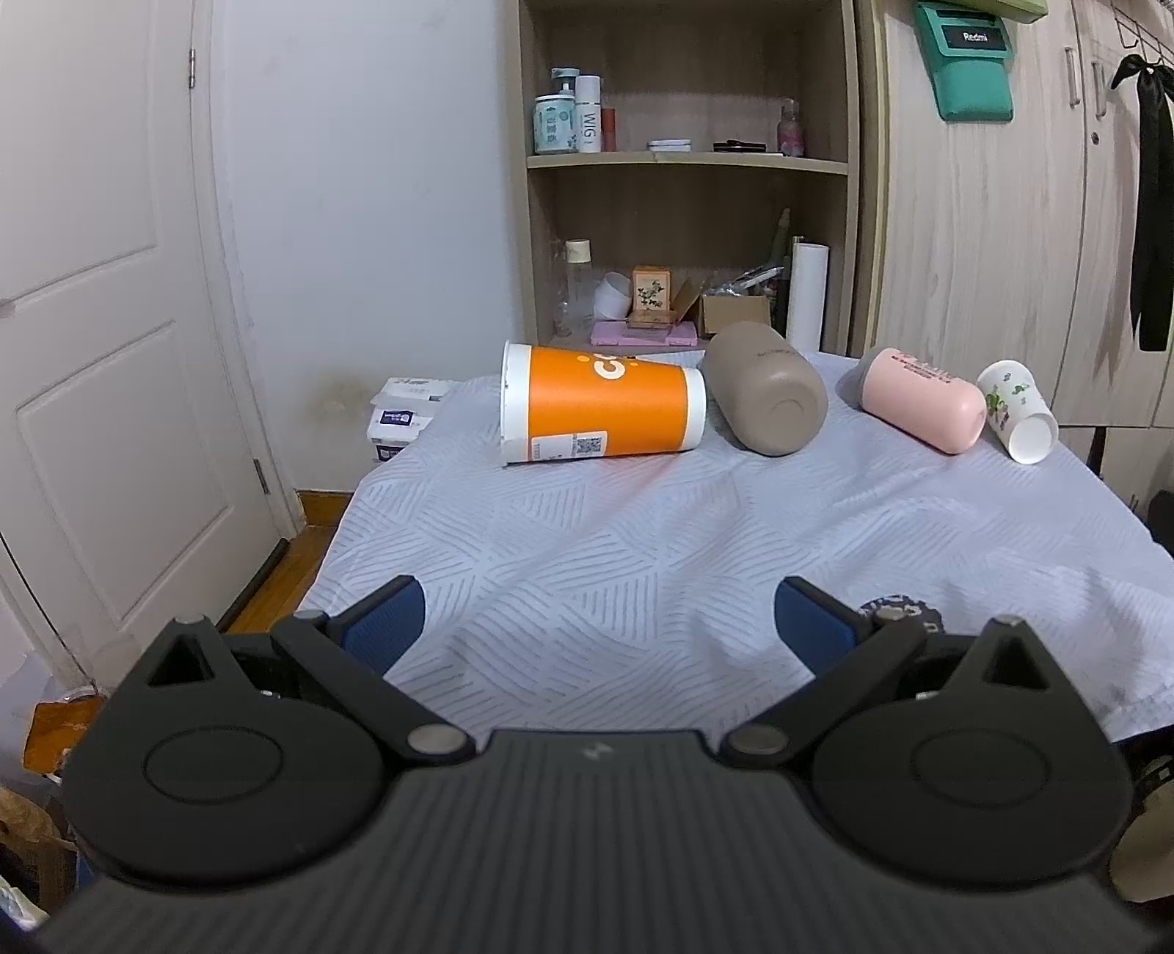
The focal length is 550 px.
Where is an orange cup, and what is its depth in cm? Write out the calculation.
Location: (564, 402)
Endpoints: (500, 403), (705, 403)
Size in the image = 705 − 500 = 205 px
Actual size ≈ 13.5 cm
Distance from the camera = focal length × actual size ÷ size in the image = 550 × 13.5 ÷ 205 = 36.2 cm
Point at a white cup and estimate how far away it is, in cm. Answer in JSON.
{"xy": [1021, 419], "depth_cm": 34.4}
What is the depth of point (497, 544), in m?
0.29
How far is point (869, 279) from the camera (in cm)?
66.8
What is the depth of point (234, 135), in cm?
95.7
